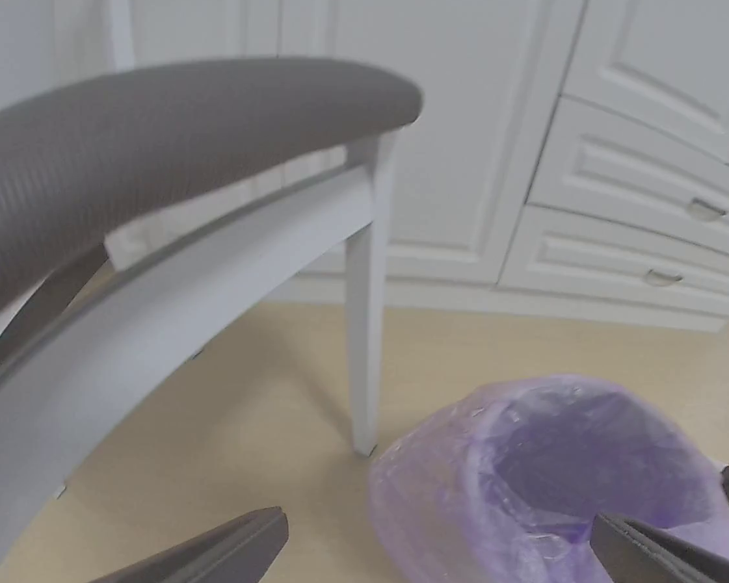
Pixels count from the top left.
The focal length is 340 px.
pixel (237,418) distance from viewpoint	49.3 centimetres
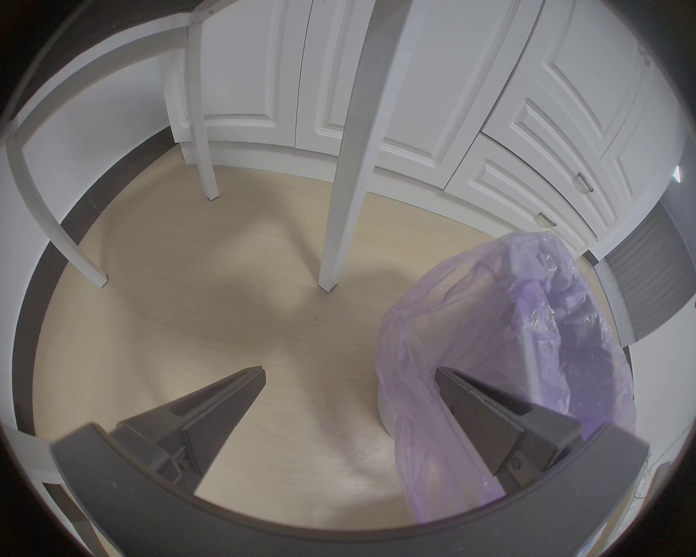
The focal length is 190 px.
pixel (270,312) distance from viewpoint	27.8 centimetres
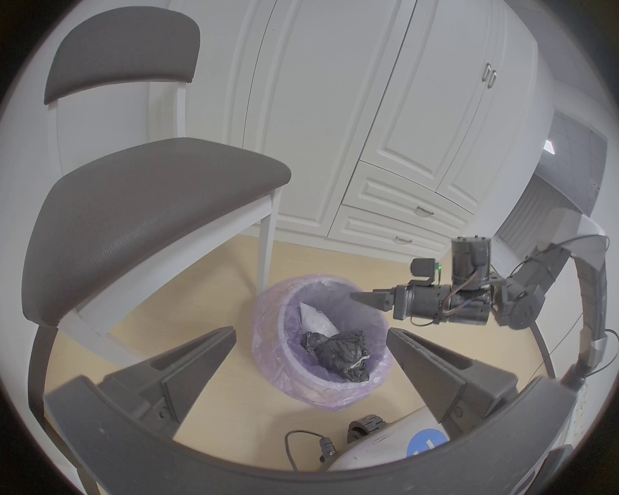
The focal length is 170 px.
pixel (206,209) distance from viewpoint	14.4 centimetres
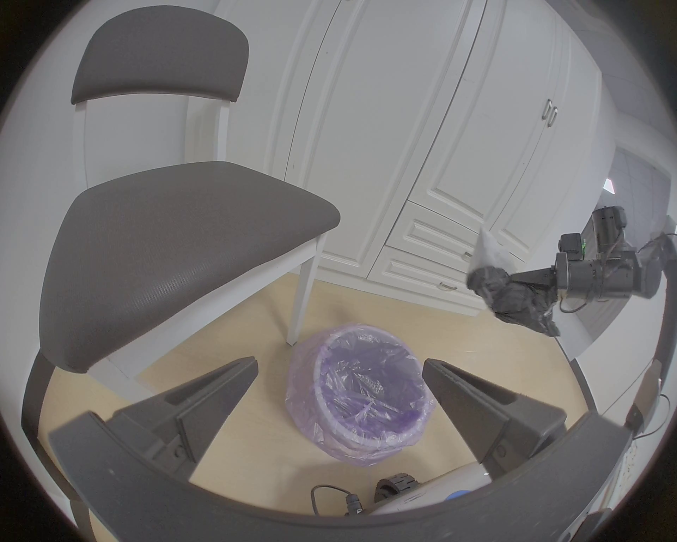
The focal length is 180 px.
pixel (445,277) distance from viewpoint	75.8 centimetres
